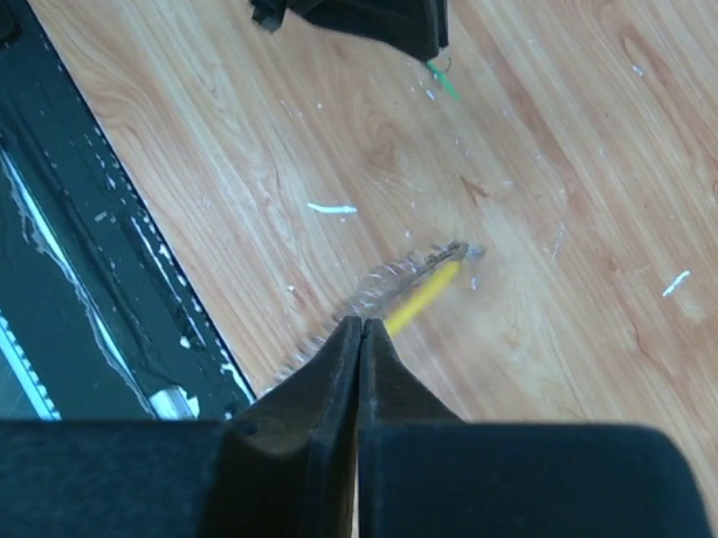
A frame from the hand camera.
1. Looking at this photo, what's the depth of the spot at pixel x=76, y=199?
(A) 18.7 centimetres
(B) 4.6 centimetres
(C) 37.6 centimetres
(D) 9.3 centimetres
C
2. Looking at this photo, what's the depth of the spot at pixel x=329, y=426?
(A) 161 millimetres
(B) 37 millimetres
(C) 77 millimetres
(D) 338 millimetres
C
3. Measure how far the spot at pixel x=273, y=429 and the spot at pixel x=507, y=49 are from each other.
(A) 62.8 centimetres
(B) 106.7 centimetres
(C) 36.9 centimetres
C
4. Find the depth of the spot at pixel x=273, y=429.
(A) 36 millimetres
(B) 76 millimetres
B
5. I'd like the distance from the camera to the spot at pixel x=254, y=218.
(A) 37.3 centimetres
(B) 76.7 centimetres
A
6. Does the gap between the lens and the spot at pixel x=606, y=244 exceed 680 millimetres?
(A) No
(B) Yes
A
